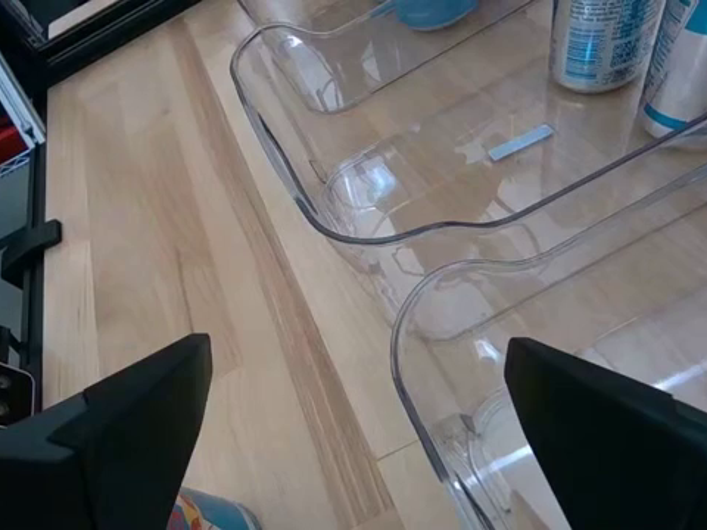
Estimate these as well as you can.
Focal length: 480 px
Operator: Would you say the surface at column 557, row 333 is behind the surface at column 355, row 66, depth-wise, from the camera's view?
[1] Yes [2] No
Robot: [2]
Operator: The surface at column 701, row 100 is how far from the camera?
[1] 9.2 inches [2] 5.8 inches
Robot: [1]
Operator: Quick one: depth of the surface at column 65, row 348?
[1] 43.1 inches [2] 23.0 inches [3] 81.0 inches [4] 12.2 inches
Robot: [4]
Operator: What's the spatial distance between the surface at column 529, row 168 and the surface at column 557, row 333?
[1] 4.1 inches [2] 2.3 inches [3] 7.3 inches
Robot: [1]
Operator: Quick one: depth of the surface at column 93, row 189?
[1] 8.9 inches [2] 15.8 inches [3] 5.0 inches
Robot: [2]
Operator: Determine whether the surface at column 180, row 248 is located at a distance greater than 9.3 inches from the camera.
[1] No [2] Yes
Robot: [2]
Operator: what depth is the surface at column 529, row 168 at
[1] 11.3 inches [2] 16.4 inches [3] 23.7 inches [4] 34.5 inches
Robot: [1]
